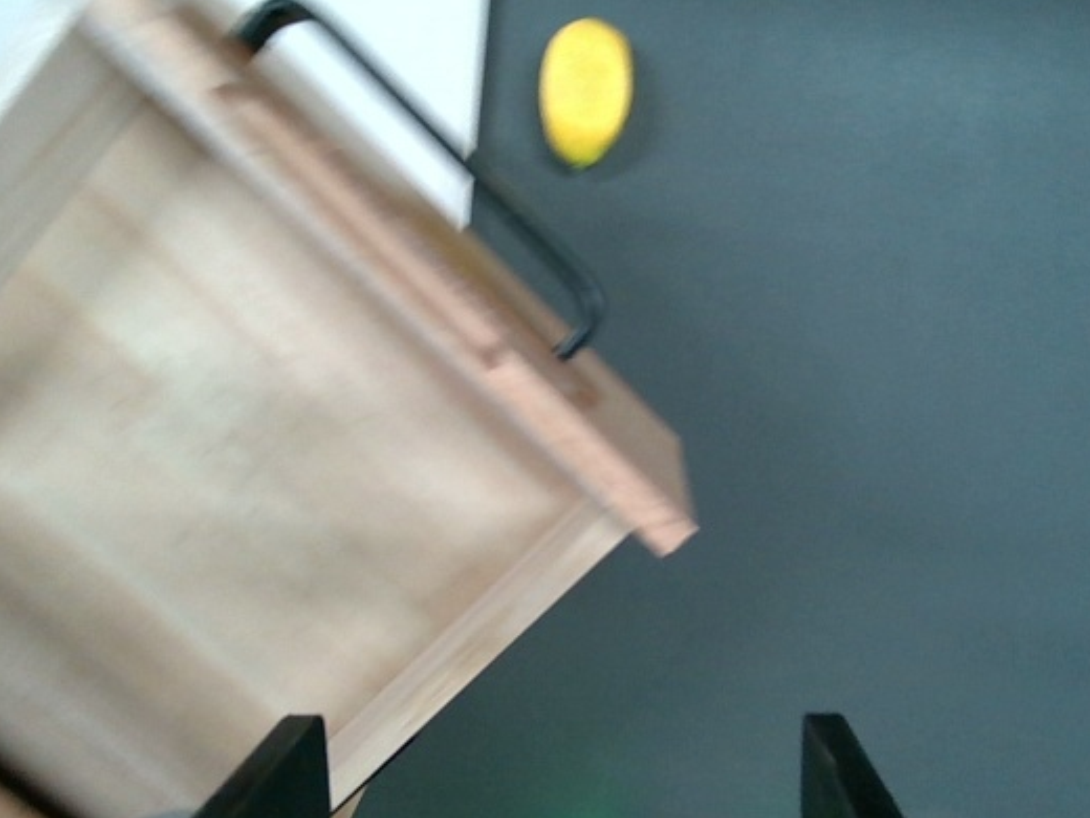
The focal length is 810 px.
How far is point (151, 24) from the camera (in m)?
0.229
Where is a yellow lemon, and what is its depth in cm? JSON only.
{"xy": [585, 89], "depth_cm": 48.3}
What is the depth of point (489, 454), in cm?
34.2
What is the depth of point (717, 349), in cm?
57.0
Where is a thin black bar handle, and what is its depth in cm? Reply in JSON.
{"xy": [277, 11], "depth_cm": 29.7}
